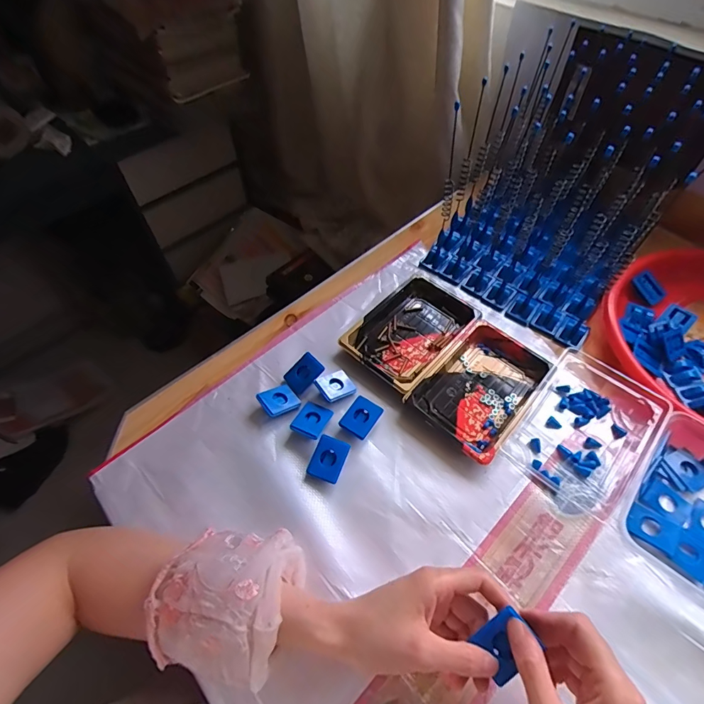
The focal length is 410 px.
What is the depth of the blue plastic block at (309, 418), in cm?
45.5
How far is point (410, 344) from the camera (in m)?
0.52
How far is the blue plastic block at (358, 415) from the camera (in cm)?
45.9
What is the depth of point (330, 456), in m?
0.42
